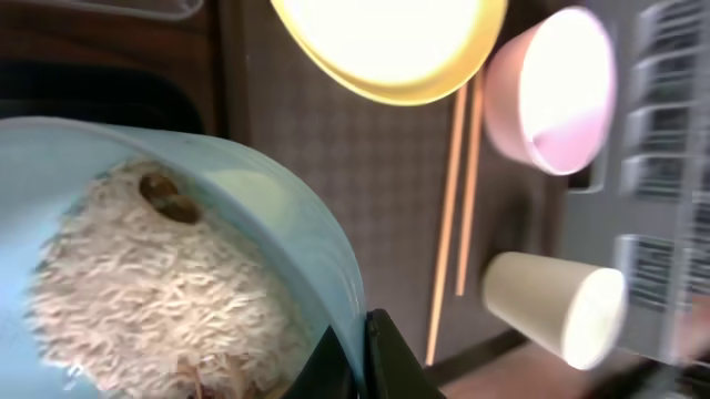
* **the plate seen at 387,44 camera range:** 23.6 cm.
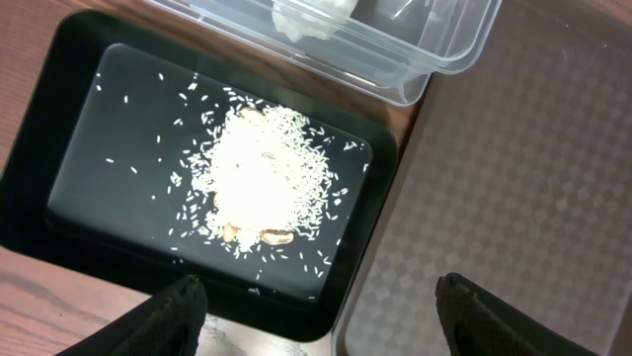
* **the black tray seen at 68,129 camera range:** 26.5 cm.
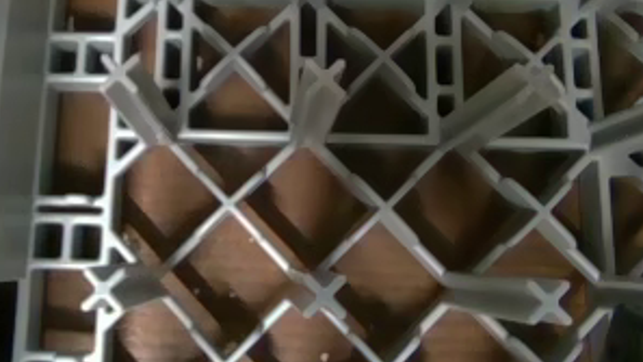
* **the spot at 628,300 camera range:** 24.5 cm.
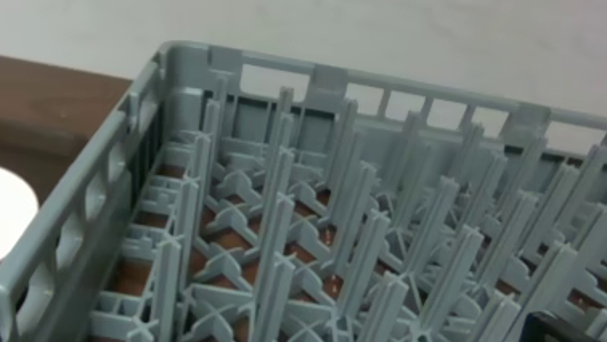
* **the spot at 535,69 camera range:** 60.4 cm.
